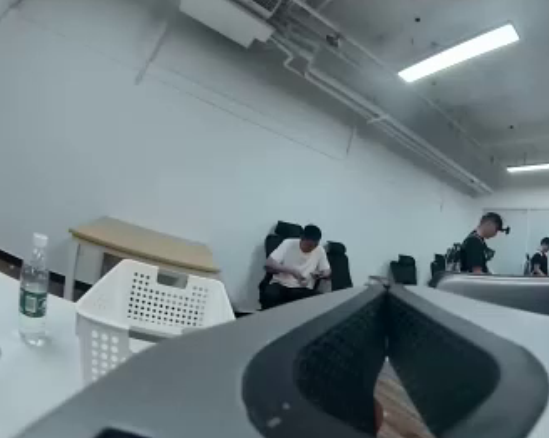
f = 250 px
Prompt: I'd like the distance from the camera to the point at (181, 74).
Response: approximately 2.530 m

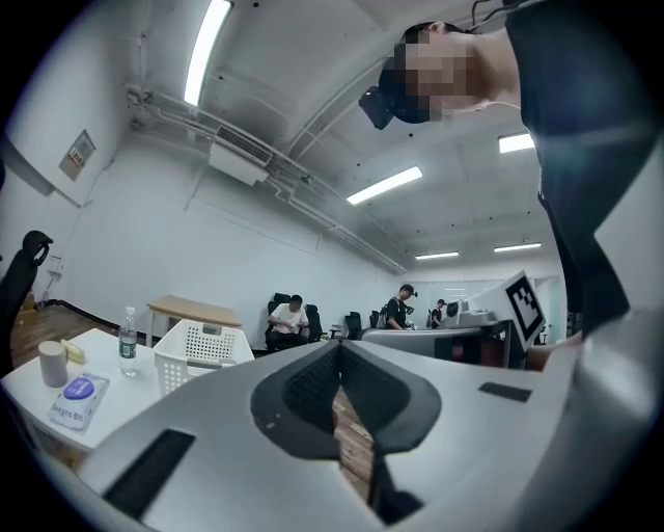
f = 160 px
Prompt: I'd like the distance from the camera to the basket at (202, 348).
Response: approximately 0.463 m

